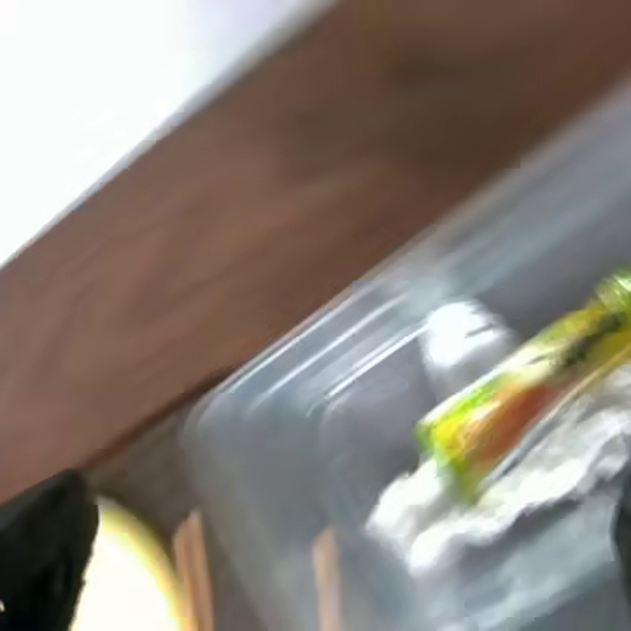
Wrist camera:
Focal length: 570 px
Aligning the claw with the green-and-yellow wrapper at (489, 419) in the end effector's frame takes 3 inches to the right and 4 inches down.
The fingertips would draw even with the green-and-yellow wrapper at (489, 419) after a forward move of 6 inches.
